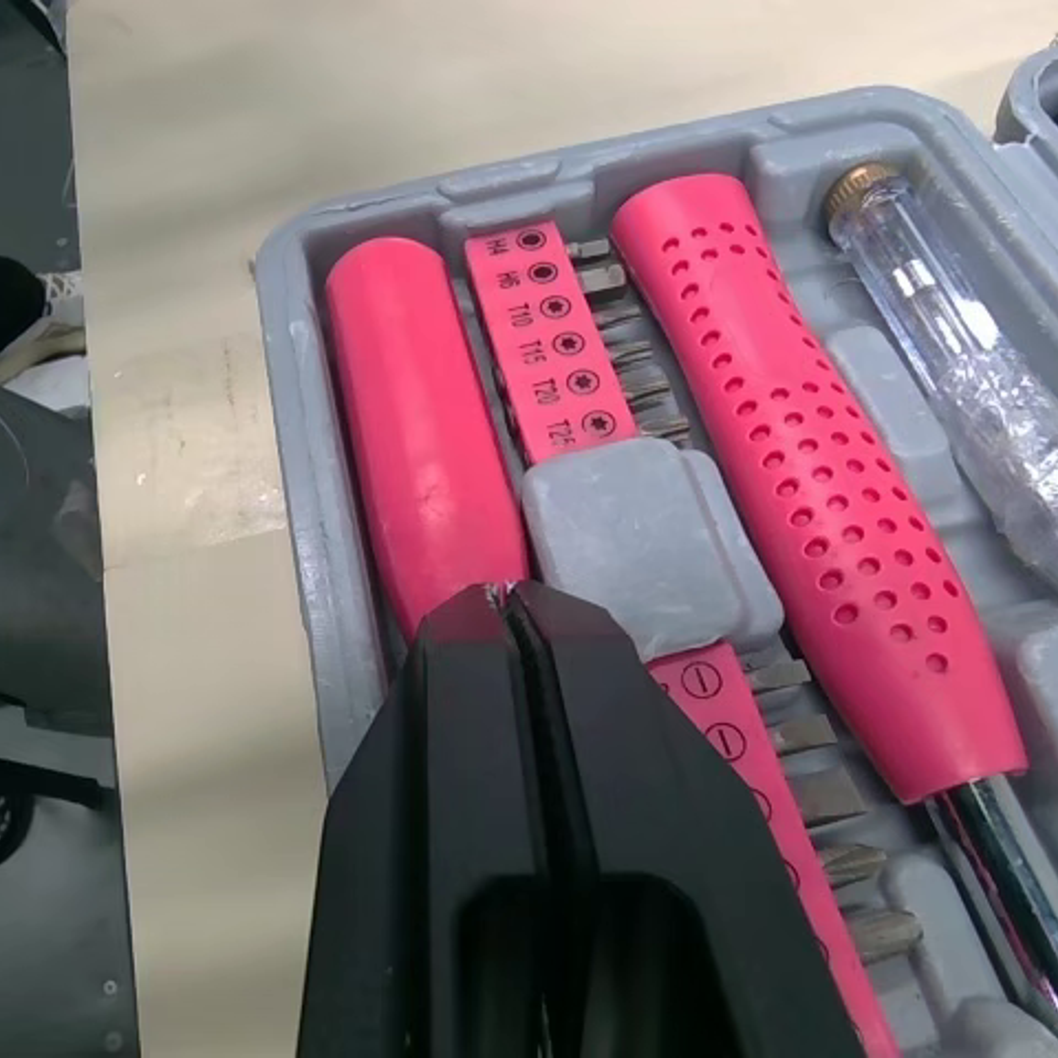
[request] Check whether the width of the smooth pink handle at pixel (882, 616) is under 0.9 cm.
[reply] No.
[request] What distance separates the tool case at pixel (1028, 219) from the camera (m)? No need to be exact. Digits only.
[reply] 0.13
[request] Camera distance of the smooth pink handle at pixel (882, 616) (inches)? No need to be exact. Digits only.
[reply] 4
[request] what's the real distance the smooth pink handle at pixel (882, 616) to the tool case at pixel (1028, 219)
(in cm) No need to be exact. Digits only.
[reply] 7
